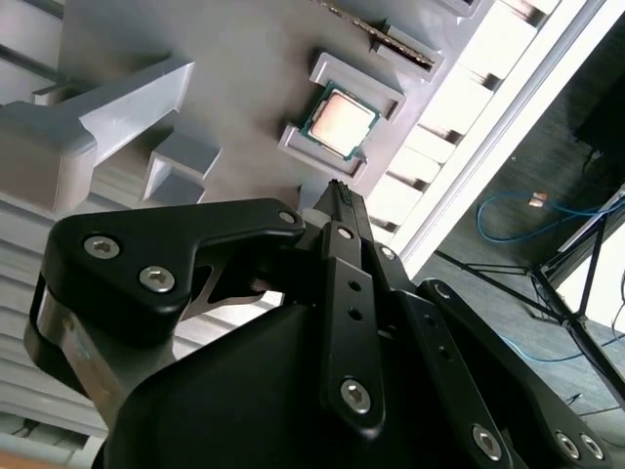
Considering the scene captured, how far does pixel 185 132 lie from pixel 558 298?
1165mm

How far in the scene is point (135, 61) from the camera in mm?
236

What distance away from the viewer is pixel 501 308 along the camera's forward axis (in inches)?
57.21

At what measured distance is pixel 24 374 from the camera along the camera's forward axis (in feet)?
1.34

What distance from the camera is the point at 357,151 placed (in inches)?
10.23

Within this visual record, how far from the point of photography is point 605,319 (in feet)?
4.26

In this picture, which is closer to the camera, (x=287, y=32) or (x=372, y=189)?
(x=287, y=32)

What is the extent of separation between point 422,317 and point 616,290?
1.49 metres

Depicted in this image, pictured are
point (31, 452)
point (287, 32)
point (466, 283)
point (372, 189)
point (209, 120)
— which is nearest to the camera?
point (287, 32)

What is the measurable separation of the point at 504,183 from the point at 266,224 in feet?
4.12

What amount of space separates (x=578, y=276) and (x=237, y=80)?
1.29 meters

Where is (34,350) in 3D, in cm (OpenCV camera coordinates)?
(-6.3, 2.7, 8.7)

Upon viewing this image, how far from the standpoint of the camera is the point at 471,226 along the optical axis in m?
1.28

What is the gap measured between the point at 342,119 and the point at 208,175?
10.3 cm

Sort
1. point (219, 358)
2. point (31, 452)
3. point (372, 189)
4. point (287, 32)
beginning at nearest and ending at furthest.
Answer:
point (219, 358), point (287, 32), point (372, 189), point (31, 452)

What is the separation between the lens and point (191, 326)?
36.7 cm

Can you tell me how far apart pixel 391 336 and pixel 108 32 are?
0.24 metres

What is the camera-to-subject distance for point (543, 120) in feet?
3.56

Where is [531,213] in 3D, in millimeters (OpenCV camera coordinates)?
(715, -59, 1246)

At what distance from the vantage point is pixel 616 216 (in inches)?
42.66

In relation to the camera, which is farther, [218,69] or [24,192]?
[218,69]

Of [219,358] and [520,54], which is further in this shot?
[520,54]

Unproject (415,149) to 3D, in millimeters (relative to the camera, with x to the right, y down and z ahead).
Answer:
(72, -57, 267)
